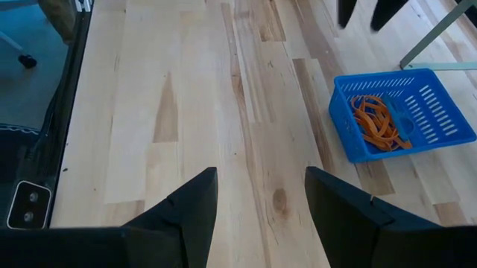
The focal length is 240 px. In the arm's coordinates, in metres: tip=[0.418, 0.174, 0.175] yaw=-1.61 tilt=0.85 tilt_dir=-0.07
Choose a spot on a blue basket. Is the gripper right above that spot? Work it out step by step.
Blue basket: at (413, 88)
Where the gripper would land: (245, 226)
Offset right in the picture: about 0.246 m
Offset up in the picture: about 0.191 m
Picture right, in the arm's axes = (cos(yaw), sin(yaw)) = (cos(-1.61), sin(-1.61)) = (-0.039, -0.999)
Picture up, in the arm's axes = (-sin(yaw), cos(yaw)) = (0.999, -0.039)
Move = offset right * picture right + offset up * picture up = 0.246 * (-0.039, -0.999) + 0.191 * (0.999, -0.039) = (0.181, -0.253) m
New position = tip + move = (0.418, 0.174) + (0.181, -0.253) = (0.599, -0.079) m
Length of the move = sqrt(0.181^2 + (-0.253)^2) = 0.311 m
Lined up (within 0.02 m)? 0.311 >= 0.02, so no
